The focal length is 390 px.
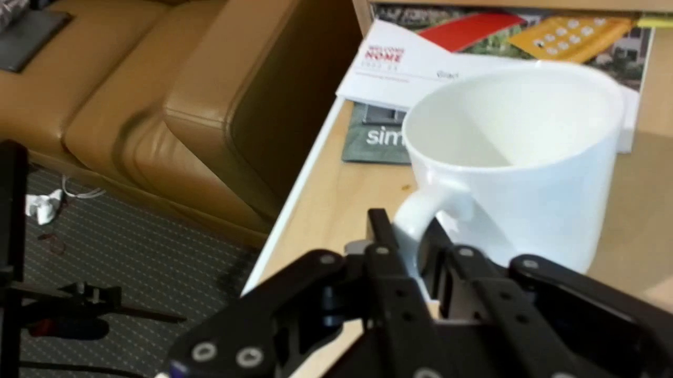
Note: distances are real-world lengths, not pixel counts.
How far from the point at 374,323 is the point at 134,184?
3.063 feet

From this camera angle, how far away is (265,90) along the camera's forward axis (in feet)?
1.32

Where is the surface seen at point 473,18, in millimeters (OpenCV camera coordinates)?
(118, -149, 332)

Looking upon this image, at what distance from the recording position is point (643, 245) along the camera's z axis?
0.22m

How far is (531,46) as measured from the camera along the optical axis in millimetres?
296

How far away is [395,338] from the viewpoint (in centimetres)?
7.8

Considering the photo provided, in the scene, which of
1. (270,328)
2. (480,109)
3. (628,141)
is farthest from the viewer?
(628,141)

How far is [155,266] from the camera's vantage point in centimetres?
122.1

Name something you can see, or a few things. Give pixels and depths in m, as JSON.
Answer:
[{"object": "handle", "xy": [415, 214], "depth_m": 0.148}]

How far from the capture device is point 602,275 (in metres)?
0.22

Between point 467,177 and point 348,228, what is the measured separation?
13.3 centimetres

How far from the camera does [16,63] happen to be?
1037mm

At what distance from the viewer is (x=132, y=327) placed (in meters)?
1.16

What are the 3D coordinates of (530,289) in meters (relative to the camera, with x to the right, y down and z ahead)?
(0.058, 0.029, 0.115)

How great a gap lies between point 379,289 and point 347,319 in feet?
0.11

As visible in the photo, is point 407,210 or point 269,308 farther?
point 407,210

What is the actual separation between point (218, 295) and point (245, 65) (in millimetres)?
868

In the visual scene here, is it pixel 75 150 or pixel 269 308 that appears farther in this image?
pixel 75 150
